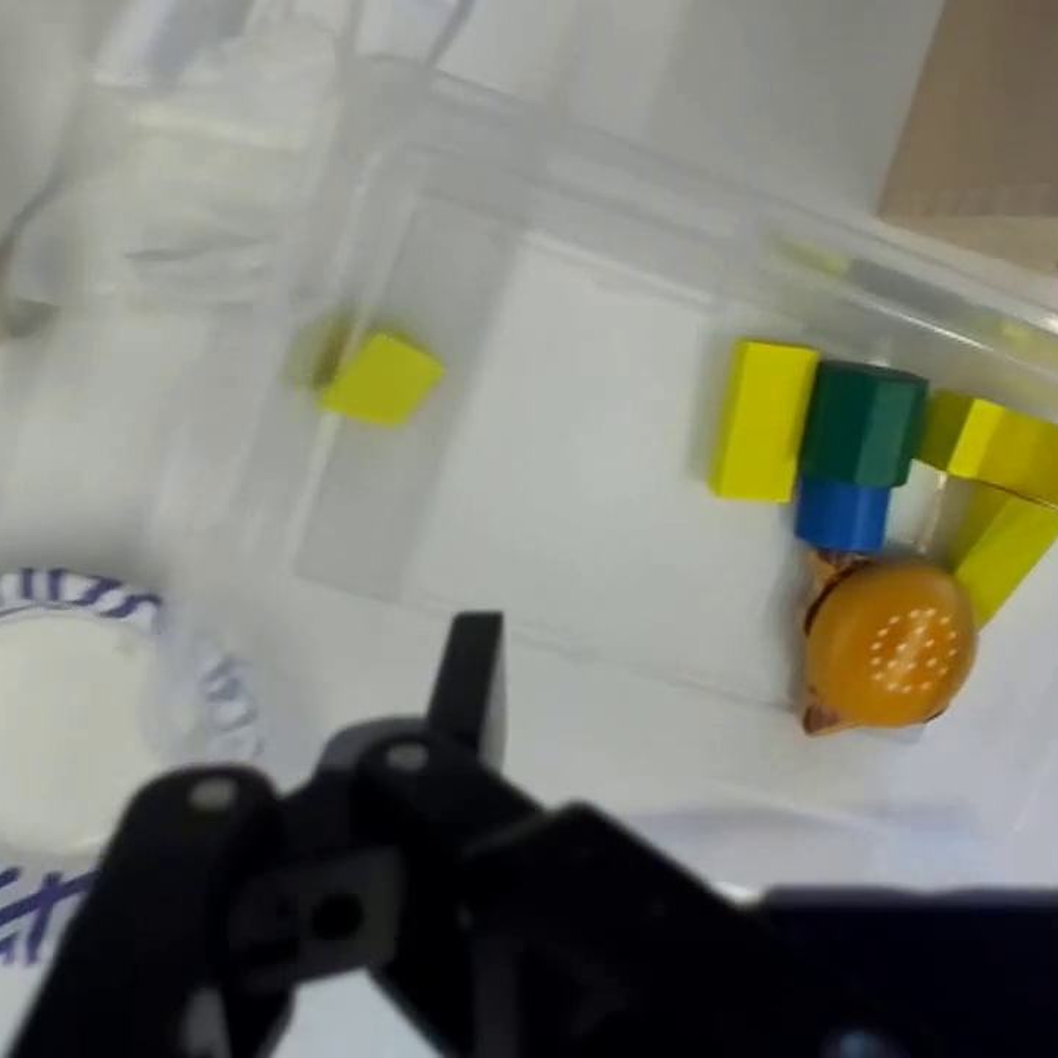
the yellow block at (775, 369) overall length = 2 in
